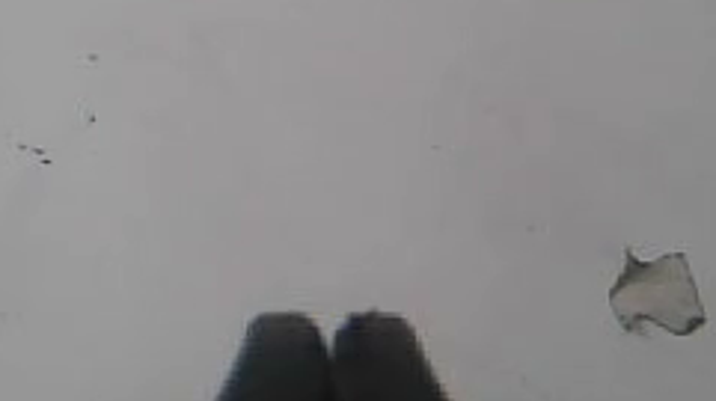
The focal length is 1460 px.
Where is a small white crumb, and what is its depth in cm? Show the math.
Location: (658, 295)
Endpoints: (610, 292), (699, 292)
Span in pixels = 699 - 610 = 89 px
Physical span ~ 1.9 cm
Depth = focal length * physical span / span in pixels = 1460 * 1.9 / 89 = 31.2 cm
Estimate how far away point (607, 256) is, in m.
0.31
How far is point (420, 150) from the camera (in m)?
0.33
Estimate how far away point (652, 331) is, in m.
0.30
